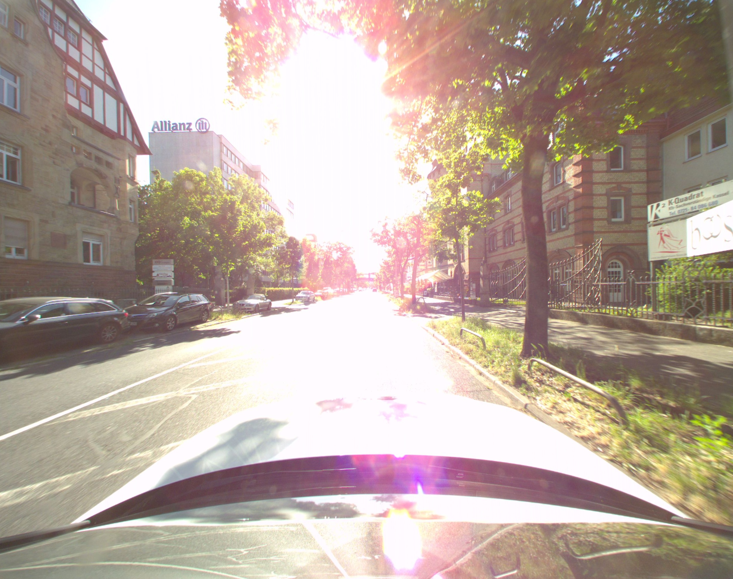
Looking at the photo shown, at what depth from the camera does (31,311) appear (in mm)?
7856

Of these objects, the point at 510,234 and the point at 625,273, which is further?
the point at 510,234

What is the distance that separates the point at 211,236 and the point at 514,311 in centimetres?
1732

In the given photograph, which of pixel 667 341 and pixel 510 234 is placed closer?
pixel 667 341

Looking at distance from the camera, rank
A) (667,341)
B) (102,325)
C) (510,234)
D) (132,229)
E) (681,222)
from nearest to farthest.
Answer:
(667,341) → (681,222) → (102,325) → (132,229) → (510,234)

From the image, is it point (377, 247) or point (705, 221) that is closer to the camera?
point (705, 221)

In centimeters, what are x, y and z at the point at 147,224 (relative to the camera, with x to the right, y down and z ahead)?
(-2219, -620, 2715)

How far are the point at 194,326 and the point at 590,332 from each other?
14.9m

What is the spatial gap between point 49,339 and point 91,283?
41.3 ft

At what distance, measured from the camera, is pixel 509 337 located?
22.8 feet

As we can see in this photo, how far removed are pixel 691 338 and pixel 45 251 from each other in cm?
2554

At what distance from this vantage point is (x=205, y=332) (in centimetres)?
1086

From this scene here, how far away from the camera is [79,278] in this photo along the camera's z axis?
15815mm

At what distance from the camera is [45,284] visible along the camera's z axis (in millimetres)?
14223

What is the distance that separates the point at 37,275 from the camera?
13.9 m

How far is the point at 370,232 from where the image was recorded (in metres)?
28.0

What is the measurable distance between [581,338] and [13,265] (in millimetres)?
23074

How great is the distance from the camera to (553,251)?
1967cm

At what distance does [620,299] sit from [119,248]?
32.6m

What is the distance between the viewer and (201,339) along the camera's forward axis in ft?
29.6

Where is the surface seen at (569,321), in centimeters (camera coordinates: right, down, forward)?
(695, 115, 961)

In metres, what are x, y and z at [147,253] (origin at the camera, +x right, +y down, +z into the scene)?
(-26.31, -3.96, 32.18)

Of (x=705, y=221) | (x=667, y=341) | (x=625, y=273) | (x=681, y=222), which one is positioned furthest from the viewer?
(x=625, y=273)
